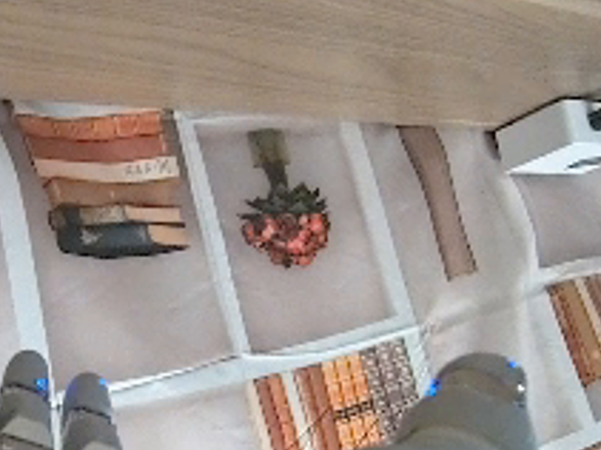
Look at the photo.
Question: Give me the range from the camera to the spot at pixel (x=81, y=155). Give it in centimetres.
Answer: That's 47 centimetres.

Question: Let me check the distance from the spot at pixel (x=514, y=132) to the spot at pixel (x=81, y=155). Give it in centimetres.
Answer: The distance is about 49 centimetres.

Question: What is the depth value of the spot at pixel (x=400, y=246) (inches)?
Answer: Somewhere near 26 inches.

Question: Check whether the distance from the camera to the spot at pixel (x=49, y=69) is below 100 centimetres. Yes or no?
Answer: Yes.

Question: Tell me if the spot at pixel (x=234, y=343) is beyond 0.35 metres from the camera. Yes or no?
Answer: Yes.

